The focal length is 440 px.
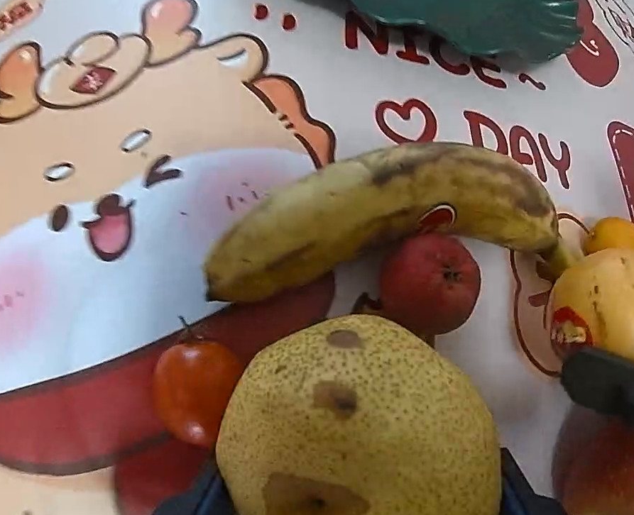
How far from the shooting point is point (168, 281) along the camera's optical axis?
14.1 cm

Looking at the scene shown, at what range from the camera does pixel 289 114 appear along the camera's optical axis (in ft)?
0.57

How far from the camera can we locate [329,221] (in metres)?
0.13

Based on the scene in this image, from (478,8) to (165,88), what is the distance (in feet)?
0.62

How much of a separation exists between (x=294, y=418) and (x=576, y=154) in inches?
8.76

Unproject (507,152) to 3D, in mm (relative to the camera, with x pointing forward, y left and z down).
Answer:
(197, -91, -55)

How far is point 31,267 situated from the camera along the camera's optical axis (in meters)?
0.13

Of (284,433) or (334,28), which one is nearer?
(284,433)

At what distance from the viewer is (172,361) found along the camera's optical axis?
11.7 centimetres

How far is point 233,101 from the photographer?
0.17 metres

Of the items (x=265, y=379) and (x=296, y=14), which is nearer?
(x=265, y=379)

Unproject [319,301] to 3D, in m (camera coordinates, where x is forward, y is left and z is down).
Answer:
(0.150, -0.001, 0.015)

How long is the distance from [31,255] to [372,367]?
0.13m

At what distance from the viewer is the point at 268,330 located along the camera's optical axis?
14.3 centimetres

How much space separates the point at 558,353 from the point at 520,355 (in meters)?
0.04

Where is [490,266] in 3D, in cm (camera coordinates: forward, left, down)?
(17.2, -7.2, 0.2)

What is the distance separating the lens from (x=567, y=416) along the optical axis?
160mm

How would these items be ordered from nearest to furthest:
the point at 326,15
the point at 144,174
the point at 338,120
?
the point at 144,174 → the point at 338,120 → the point at 326,15

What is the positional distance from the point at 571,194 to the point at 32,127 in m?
0.25

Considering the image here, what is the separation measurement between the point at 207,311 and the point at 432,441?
89 mm

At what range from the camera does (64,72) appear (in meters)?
0.16

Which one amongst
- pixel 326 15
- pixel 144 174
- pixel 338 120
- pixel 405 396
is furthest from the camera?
pixel 326 15

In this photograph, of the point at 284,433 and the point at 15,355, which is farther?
the point at 15,355
